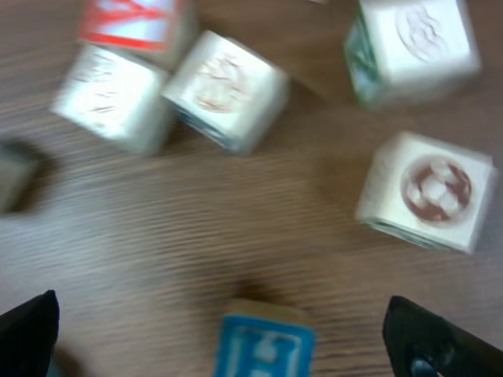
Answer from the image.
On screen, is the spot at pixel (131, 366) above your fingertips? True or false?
false
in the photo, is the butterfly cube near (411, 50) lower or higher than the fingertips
higher
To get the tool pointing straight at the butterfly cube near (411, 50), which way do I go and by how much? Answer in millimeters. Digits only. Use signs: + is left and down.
-64, -66
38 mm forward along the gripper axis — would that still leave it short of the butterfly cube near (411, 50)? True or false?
true
